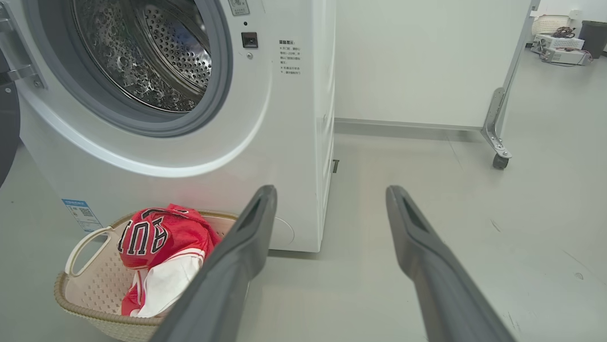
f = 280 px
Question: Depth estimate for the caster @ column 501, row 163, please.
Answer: 887 millimetres

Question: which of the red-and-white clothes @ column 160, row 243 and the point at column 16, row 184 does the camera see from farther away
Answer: the point at column 16, row 184

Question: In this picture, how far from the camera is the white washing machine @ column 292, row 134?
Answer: 445 millimetres

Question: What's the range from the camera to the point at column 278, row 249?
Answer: 618 millimetres

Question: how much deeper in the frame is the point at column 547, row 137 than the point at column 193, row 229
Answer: 577 millimetres

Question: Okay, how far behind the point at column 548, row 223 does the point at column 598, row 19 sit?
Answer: 1568 millimetres

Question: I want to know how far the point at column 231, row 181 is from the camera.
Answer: 520 millimetres

